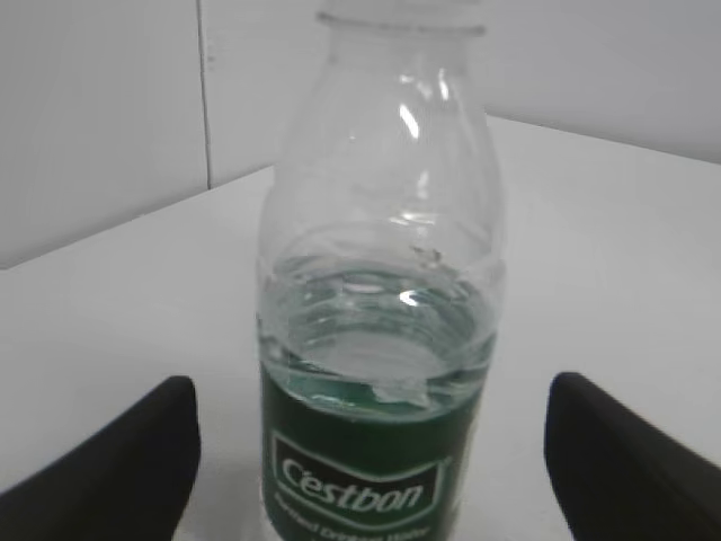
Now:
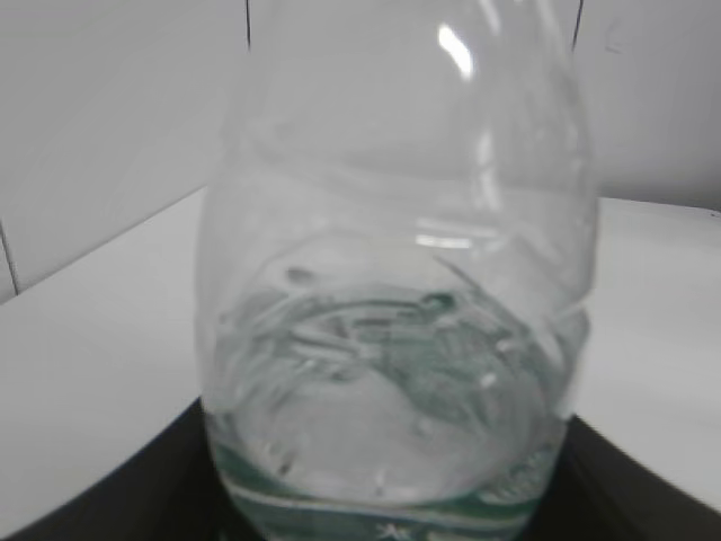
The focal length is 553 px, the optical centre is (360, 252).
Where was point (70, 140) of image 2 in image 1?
[277, 40]
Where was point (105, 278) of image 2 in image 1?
[290, 189]
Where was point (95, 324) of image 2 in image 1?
[282, 229]
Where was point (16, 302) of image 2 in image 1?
[206, 197]
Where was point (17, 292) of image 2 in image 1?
[208, 186]
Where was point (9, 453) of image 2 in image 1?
[203, 334]
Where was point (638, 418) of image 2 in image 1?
out of view
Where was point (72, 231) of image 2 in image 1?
[263, 138]
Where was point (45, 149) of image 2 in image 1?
[255, 44]
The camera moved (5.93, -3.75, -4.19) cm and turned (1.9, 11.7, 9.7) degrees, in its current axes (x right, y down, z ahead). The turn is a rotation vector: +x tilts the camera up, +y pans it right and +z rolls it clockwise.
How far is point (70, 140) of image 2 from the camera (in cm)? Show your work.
In image 1: (277, 40)
Lens distortion: small
Without the rotation = (277, 40) rotated by (-1.9, -11.7, -9.7) degrees = (123, 76)
Disparity in y = 76 − 140 = -64 px
Pixels from centre = 76 − 252 = -176 px
Depth = (focal length × move down − pixels from centre × move ahead) ÷ disparity = (553 × (-3.75) − (-176) × (-4.19)) ÷ (-64) = (-2073.75 − 737.44) ÷ (-64) = -2811.19 ÷ (-64) = 43.9 cm
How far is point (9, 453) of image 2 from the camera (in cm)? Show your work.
In image 1: (203, 334)
Lens distortion: small
Without the rotation = (203, 334) rotated by (-1.9, -11.7, -9.7) degrees = (90, 398)
Disparity in x = 90 − 9 = 81 px
Pixels from centre = 90 − 360 = -270 px
Depth = (focal length × move right − pixels from centre × move ahead) ÷ disparity = (553 × 5.93 − (-270) × (-4.19)) ÷ 81 = (3279.29 − 1131.3) ÷ 81 = 2147.99 ÷ 81 = 26.5 cm
